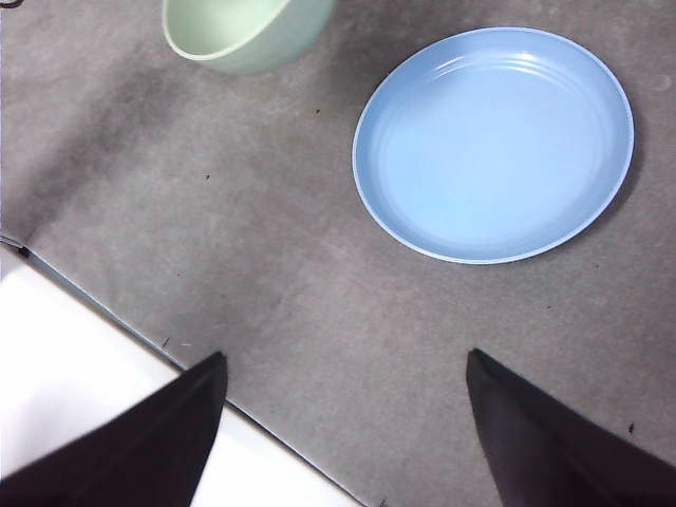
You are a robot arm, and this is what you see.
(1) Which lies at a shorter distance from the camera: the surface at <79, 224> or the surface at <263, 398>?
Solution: the surface at <263, 398>
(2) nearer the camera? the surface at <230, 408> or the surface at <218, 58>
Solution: the surface at <218, 58>
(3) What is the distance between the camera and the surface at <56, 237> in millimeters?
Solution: ~489 millimeters
